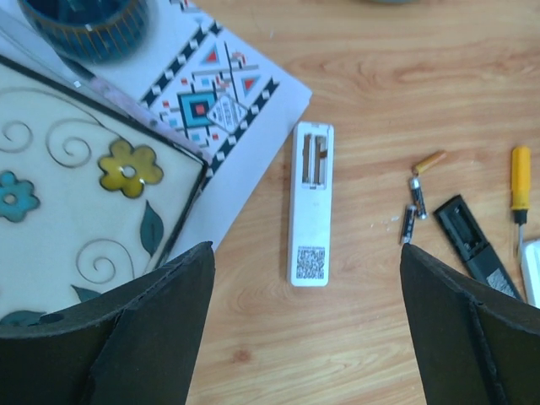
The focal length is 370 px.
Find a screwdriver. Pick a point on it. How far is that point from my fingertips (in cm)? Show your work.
Where the fingertips would meet: pixel (306, 248), depth ~ 14.9 cm
Screwdriver: pixel (521, 179), depth ~ 40.3 cm
Forward = object depth - fingertip depth = 40.3 - 14.9 = 25.4 cm
Right of the fingertips ~ 23.6 cm
Down from the fingertips ~ -4.7 cm
Straight-line distance = sqrt(forward**2 + right**2 + down**2) = sqrt(25.4**2 + 23.6**2 + (-4.7)**2) = 35.0 cm
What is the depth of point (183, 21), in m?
0.329
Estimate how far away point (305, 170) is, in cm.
33.3
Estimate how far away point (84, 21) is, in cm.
25.1
